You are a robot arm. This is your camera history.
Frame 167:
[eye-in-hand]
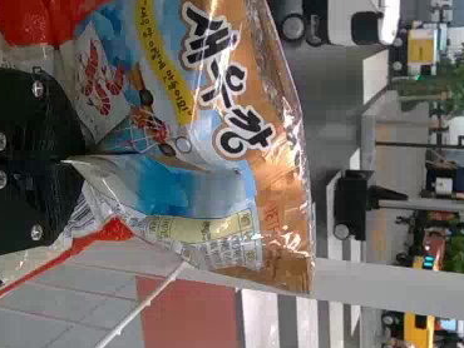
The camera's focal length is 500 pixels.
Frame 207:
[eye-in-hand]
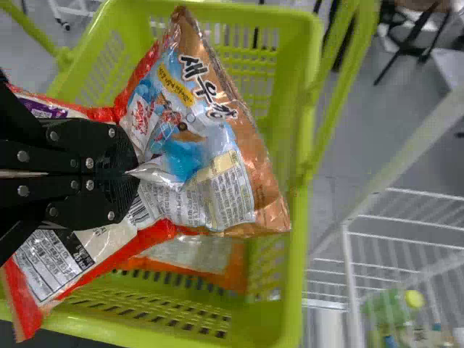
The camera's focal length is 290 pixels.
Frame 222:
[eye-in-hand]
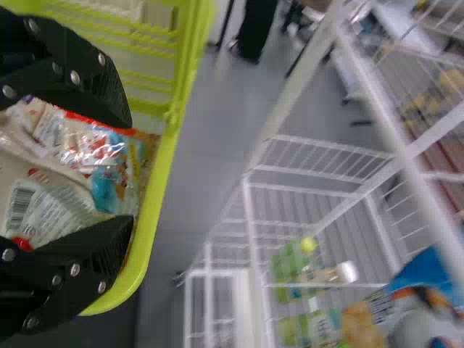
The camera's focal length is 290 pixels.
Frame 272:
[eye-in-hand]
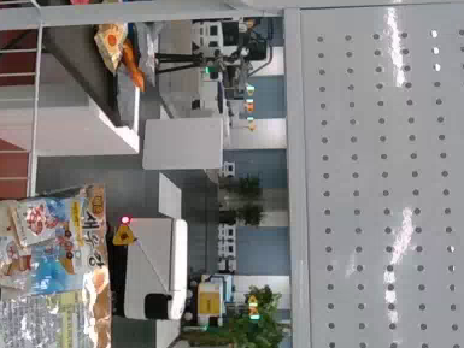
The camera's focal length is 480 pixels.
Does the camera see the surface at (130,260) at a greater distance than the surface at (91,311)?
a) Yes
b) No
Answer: a
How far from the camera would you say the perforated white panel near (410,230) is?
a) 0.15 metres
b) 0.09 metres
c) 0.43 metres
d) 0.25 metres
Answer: c
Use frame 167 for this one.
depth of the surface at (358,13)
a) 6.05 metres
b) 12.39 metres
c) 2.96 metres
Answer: c
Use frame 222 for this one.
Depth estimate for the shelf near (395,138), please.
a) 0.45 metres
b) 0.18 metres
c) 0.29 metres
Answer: b
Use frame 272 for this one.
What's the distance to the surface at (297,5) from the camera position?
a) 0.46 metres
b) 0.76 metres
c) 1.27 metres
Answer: a
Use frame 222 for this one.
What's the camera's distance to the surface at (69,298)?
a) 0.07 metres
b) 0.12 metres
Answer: b
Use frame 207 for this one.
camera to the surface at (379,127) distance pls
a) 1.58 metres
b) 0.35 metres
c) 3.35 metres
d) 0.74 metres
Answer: a
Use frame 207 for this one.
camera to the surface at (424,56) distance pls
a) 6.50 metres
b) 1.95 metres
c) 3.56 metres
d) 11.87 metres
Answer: b
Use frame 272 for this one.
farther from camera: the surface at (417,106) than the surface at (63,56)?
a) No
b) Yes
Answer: a
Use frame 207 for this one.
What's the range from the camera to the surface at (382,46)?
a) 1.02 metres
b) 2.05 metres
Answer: b
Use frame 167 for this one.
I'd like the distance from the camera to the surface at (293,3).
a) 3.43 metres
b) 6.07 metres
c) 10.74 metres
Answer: a
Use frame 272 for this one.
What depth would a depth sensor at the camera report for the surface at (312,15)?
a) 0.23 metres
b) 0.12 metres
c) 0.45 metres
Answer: c
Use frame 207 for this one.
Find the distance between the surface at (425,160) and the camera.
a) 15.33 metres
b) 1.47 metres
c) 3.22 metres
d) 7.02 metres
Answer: b
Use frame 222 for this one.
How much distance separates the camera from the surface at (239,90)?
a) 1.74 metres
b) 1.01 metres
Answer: a
